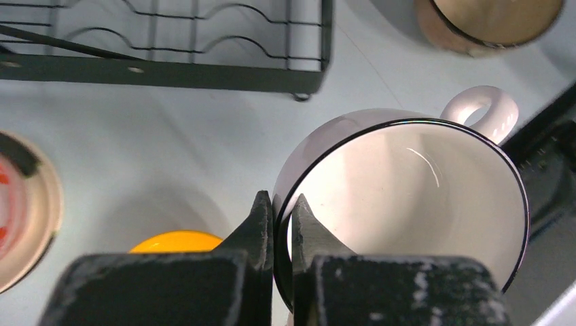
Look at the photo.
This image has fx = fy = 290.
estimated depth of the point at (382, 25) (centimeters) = 31
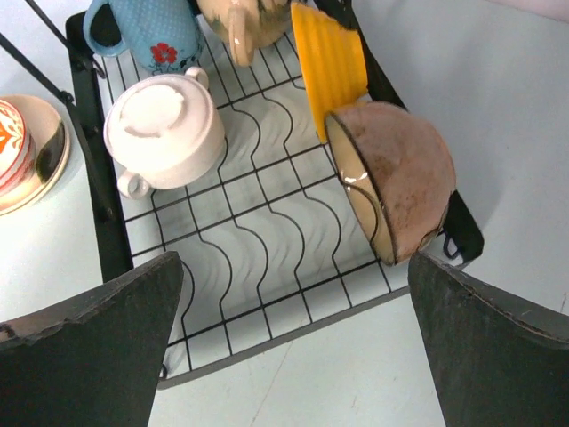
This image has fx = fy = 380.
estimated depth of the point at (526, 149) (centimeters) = 37
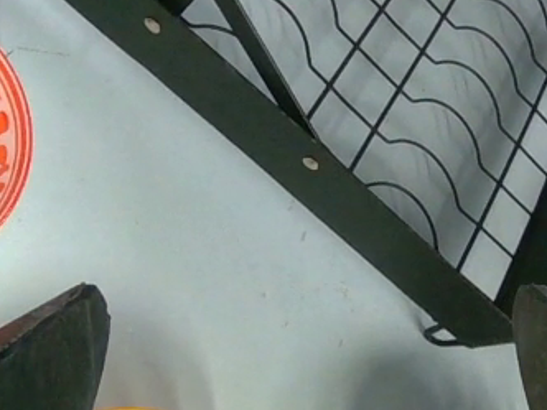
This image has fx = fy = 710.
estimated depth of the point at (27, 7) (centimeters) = 35
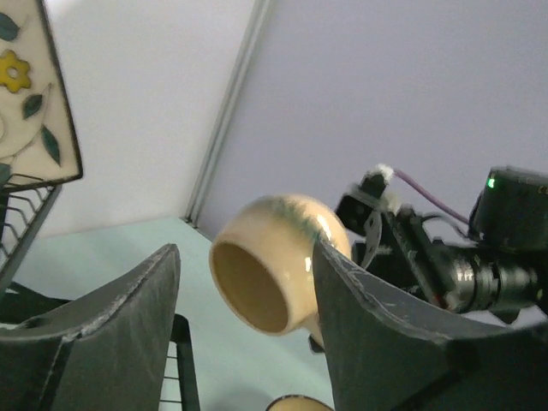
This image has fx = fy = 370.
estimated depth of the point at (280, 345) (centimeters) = 65
